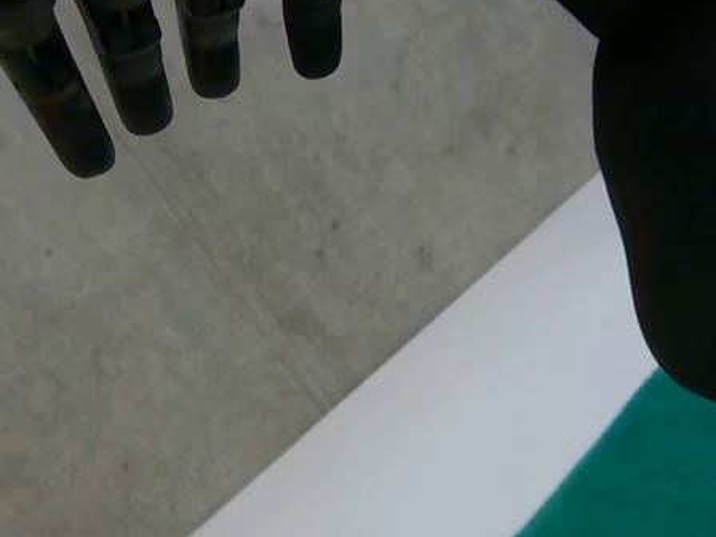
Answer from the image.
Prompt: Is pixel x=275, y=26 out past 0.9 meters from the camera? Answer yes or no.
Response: no

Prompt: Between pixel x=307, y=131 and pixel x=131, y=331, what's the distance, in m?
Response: 0.29

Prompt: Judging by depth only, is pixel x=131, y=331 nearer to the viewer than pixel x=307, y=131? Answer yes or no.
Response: yes

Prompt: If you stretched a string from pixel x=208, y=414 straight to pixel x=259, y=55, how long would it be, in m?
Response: 0.40

